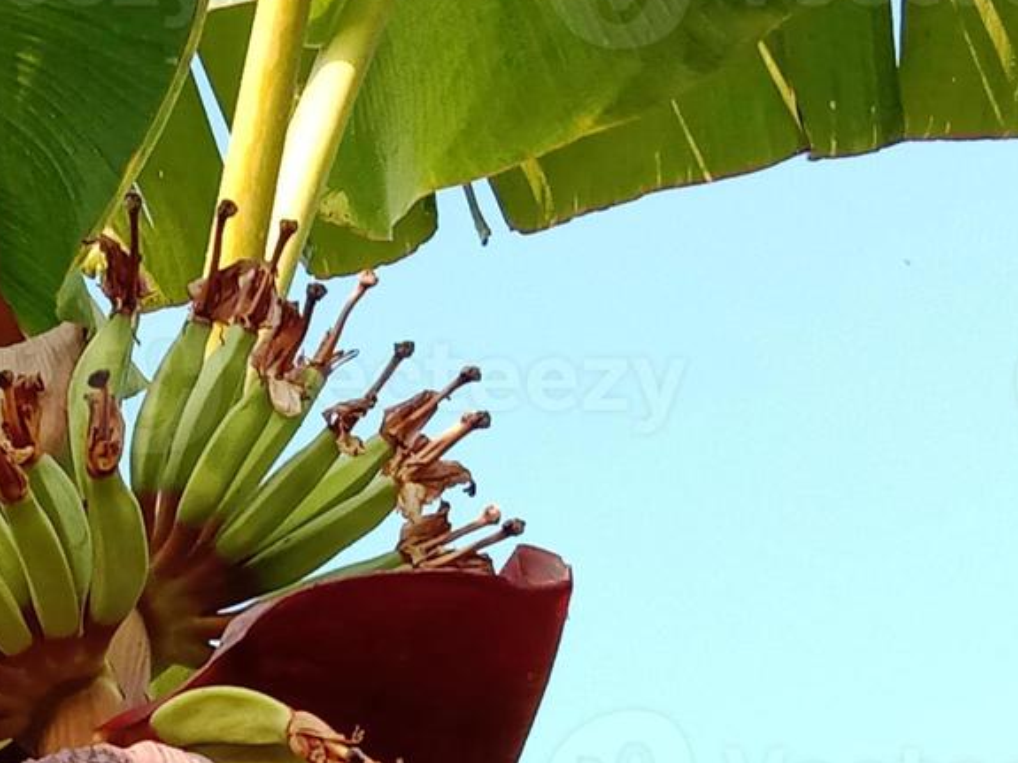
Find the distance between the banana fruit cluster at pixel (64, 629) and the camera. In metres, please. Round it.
Around 1.3m.
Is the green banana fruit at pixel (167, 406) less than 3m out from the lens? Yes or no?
Yes.
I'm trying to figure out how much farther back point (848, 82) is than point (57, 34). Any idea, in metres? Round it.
Around 0.5m.
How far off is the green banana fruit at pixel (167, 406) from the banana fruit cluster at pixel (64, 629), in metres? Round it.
Around 0.1m.
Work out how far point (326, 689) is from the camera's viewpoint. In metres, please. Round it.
Around 1.3m.
